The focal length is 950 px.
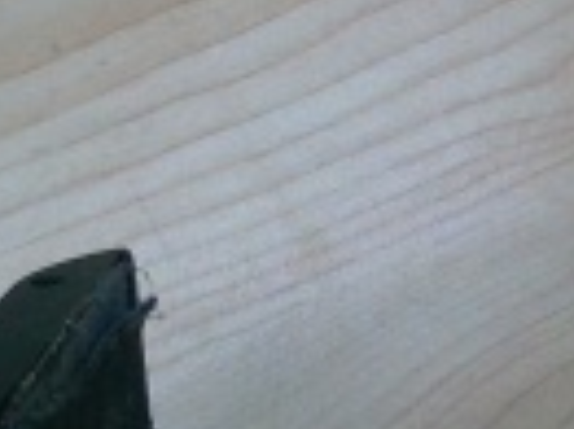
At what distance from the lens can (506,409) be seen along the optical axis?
144 millimetres

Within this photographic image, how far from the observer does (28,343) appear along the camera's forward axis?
0.087 m

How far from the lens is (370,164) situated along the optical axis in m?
0.170

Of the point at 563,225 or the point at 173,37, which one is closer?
the point at 563,225

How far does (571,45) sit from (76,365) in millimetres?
126

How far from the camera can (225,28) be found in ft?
0.616

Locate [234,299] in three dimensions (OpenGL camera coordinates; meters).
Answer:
(-0.008, -0.014, -0.158)

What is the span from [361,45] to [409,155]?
2.6cm

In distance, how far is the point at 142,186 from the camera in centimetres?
17.0

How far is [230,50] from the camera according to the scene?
18.5 cm

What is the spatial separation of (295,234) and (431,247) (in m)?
0.023

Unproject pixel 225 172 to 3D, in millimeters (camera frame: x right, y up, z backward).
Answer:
(-10, 7, -171)

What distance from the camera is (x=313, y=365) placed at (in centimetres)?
15.0

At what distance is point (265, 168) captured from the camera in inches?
6.72

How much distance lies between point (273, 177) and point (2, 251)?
0.155 ft

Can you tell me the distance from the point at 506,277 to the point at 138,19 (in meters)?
0.086

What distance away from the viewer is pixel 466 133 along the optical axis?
0.172 meters

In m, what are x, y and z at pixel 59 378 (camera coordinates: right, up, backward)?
(-0.020, -0.015, -0.086)
